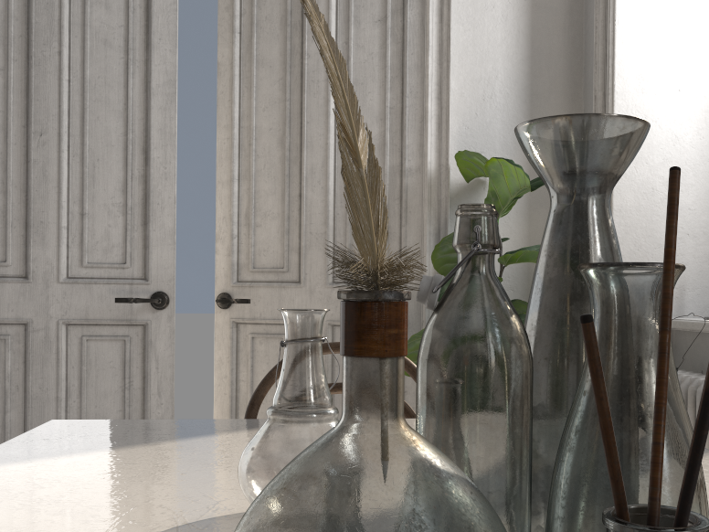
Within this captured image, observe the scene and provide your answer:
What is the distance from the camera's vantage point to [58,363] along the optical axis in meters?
3.49

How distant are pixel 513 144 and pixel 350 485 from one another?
338cm

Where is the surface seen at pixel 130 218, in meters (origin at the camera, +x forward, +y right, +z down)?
(3.55, -0.96, -0.20)

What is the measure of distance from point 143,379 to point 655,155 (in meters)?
2.35

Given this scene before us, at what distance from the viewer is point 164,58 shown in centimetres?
357

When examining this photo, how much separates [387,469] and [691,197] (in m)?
3.22

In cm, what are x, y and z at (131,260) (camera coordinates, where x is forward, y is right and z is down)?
(355, -96, -2)

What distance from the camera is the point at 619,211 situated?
3254mm

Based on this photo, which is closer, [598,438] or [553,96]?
[598,438]

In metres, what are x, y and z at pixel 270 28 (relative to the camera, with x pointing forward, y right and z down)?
(3.91, -0.39, -1.12)

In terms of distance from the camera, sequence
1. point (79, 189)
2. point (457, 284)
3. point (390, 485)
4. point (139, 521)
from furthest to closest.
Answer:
point (79, 189) > point (139, 521) > point (457, 284) > point (390, 485)

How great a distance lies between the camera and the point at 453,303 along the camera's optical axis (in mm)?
575

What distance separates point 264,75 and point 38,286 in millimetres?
1404

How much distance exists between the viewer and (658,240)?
326 centimetres

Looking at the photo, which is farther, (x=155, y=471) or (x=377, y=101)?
(x=377, y=101)

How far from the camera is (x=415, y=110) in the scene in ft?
11.9

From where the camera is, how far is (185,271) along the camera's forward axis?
4457 centimetres

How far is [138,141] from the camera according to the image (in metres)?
3.57

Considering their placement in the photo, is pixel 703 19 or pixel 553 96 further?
pixel 553 96

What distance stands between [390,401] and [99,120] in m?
3.42

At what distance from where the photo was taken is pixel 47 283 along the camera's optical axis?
11.5ft

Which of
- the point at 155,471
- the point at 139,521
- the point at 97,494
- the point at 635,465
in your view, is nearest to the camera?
the point at 635,465

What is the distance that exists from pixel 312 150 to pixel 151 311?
1.03 metres
